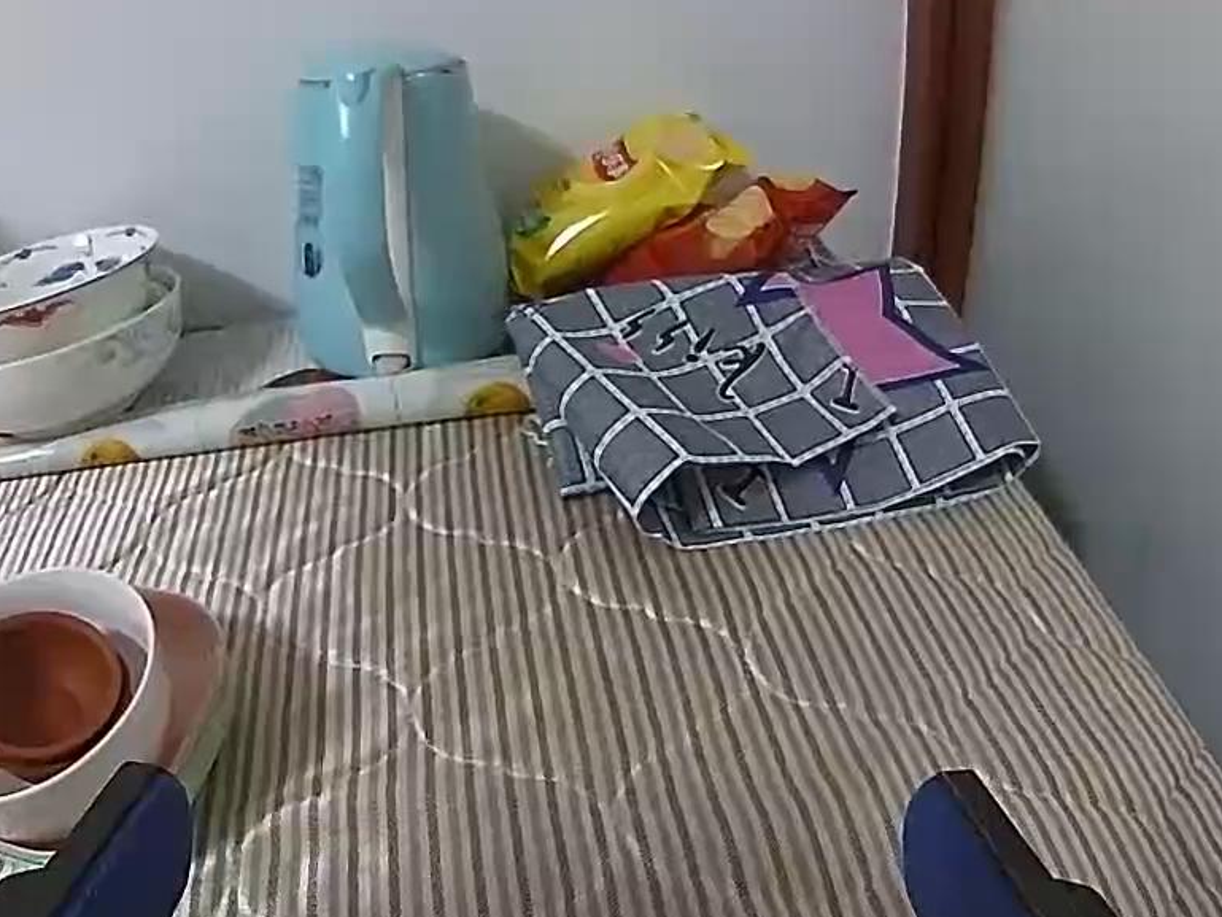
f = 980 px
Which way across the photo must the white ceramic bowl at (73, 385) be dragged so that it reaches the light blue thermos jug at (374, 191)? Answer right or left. Right.
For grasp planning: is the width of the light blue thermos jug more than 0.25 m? No.
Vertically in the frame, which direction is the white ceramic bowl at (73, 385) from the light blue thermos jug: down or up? Down.
